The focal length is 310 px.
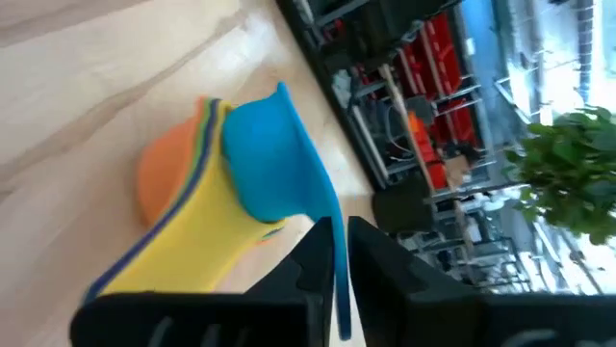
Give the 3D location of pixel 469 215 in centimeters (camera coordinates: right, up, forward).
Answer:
(186.6, -46.6, 361.1)

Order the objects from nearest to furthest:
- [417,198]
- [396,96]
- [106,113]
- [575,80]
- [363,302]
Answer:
1. [363,302]
2. [106,113]
3. [417,198]
4. [396,96]
5. [575,80]

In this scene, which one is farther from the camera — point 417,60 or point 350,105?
point 417,60

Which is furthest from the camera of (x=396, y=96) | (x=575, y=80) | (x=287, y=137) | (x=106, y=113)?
(x=575, y=80)

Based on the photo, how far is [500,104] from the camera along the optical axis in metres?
3.984

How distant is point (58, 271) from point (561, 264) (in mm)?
5000

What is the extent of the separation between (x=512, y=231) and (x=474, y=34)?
2.510 meters

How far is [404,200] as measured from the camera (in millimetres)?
571

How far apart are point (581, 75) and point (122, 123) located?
475.5cm

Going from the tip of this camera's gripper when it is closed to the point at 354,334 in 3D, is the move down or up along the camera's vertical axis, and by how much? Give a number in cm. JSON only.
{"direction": "down", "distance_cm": 16.9}

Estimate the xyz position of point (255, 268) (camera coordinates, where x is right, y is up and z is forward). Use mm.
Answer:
(-42, -72, 242)

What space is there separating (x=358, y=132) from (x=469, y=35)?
4.040 metres

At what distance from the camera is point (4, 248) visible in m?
0.115

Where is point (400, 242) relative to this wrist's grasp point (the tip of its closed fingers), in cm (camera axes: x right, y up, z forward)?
(17.9, -12.1, 53.6)

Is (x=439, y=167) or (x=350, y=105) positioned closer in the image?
(x=350, y=105)

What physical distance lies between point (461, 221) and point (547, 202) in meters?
3.397

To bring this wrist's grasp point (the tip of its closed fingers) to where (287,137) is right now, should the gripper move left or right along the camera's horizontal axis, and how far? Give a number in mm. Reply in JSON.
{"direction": "left", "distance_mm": 20}

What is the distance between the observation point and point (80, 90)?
0.159 meters

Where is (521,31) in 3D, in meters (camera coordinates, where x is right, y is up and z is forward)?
(2.499, 1.701, 3.625)

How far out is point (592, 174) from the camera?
0.421 metres

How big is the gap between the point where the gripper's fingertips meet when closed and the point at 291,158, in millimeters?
39

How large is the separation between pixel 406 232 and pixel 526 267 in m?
4.422

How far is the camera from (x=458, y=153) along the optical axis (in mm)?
3498

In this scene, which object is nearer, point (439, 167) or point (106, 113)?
point (106, 113)

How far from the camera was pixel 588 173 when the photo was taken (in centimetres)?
42.4

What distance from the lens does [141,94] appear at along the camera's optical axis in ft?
0.634

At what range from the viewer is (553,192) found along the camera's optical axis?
47.5 cm
